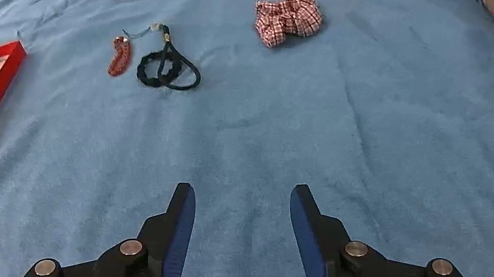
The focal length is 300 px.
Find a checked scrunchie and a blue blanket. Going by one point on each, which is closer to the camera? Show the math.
Checked scrunchie: at (287, 18), depth: about 33.1 cm
Blue blanket: at (343, 119), depth: about 26.3 cm
Comparison: 26.3 < 33.1
Answer: blue blanket
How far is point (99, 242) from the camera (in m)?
0.20
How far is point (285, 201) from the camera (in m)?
0.22
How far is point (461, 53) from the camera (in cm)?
31.0
